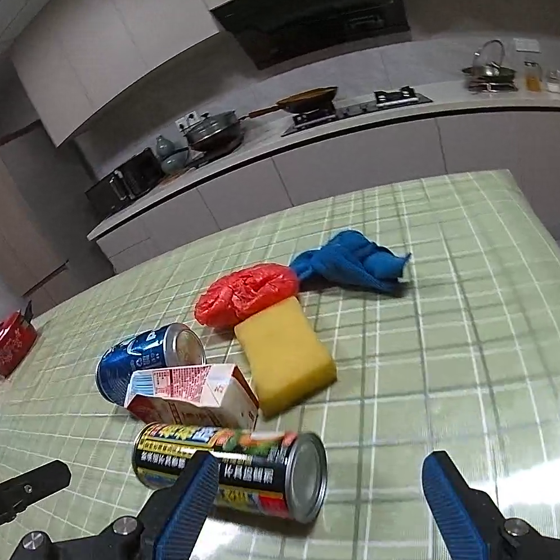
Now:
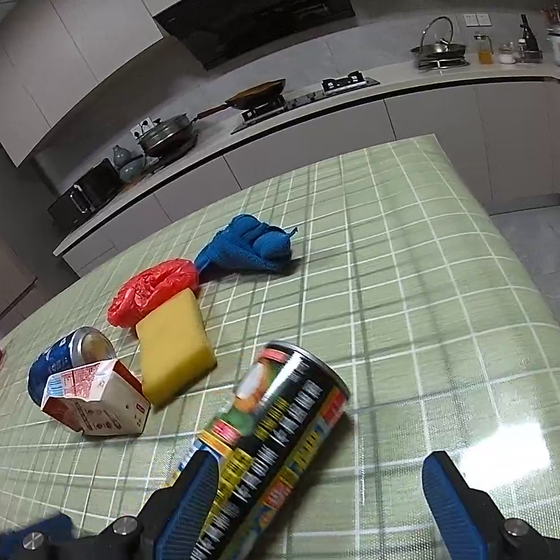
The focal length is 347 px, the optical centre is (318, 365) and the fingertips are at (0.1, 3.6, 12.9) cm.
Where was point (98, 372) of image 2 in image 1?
[211, 375]
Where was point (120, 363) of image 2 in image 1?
[236, 368]
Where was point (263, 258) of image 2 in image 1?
[376, 278]
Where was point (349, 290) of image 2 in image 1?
[464, 321]
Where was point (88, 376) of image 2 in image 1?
[194, 378]
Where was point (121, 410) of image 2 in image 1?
[236, 417]
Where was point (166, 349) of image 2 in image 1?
[283, 357]
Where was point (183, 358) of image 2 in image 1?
[306, 369]
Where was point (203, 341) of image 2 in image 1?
[326, 354]
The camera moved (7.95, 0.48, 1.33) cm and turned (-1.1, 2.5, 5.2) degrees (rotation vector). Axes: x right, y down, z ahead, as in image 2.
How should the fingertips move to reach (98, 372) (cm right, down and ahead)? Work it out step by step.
In image 1: (211, 375)
Lens distortion: too large to triangulate
Estimated depth: about 22.4 cm
Right of the camera: about -16.6 cm
Down from the camera: about 0.5 cm
Offset = (right, down, depth) - fingertips = (-16.6, 0.5, 22.4) - (0.1, 3.6, 12.9) = (-16.7, -3.1, 9.5) cm
Is that point where the fingertips would close? no
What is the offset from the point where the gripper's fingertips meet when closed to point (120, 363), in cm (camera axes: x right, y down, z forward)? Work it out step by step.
In image 1: (236, 368)
Lens distortion: too large to triangulate
Estimated depth: about 22.9 cm
Right of the camera: about -14.8 cm
Down from the camera: about -0.1 cm
Offset = (right, down, depth) - fingertips = (-14.8, -0.1, 22.9) - (0.1, 3.6, 12.9) = (-14.9, -3.7, 10.0) cm
Is that point where the fingertips would close? no
